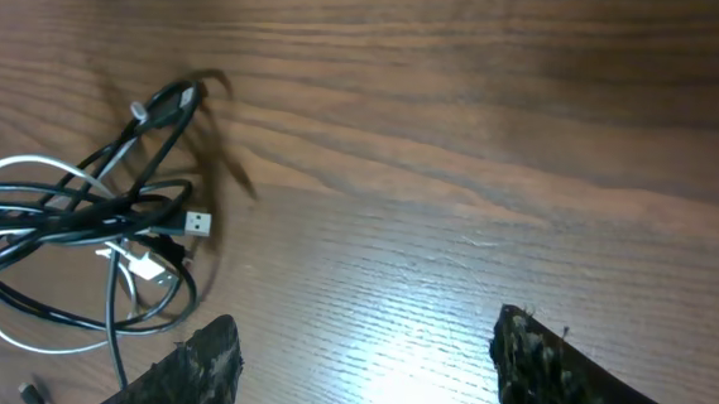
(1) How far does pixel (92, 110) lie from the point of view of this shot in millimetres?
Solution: That's 300 millimetres.
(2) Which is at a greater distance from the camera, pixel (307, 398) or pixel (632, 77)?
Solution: Looks like pixel (307, 398).
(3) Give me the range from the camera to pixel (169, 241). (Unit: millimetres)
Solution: That's 256 millimetres.
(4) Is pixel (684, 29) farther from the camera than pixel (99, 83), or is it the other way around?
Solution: Pixel (99, 83), it's more distant.
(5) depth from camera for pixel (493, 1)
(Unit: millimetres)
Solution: 186 millimetres from the camera.
